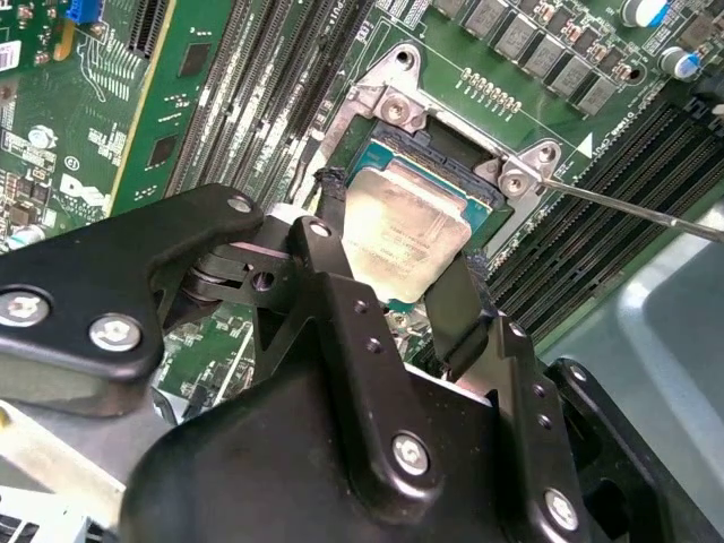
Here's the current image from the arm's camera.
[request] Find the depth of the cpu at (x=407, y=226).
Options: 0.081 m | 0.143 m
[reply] 0.143 m
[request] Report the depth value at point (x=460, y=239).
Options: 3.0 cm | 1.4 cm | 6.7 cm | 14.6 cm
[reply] 14.6 cm
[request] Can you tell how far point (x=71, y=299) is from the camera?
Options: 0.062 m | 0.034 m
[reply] 0.062 m
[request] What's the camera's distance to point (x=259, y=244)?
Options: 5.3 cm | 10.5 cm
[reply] 10.5 cm
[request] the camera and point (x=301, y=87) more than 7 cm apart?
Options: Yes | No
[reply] Yes
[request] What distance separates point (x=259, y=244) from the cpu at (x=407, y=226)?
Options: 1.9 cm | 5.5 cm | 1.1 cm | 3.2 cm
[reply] 5.5 cm
